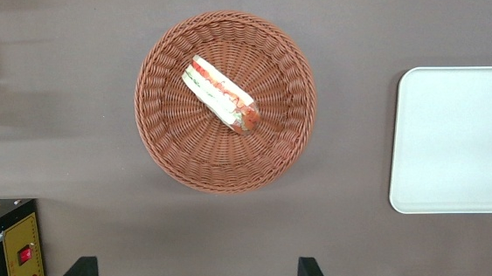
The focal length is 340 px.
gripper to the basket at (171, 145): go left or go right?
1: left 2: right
1
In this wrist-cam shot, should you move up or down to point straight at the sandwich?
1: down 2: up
2
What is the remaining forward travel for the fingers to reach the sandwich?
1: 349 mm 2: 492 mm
1
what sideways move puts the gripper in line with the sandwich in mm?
7 mm to the right.
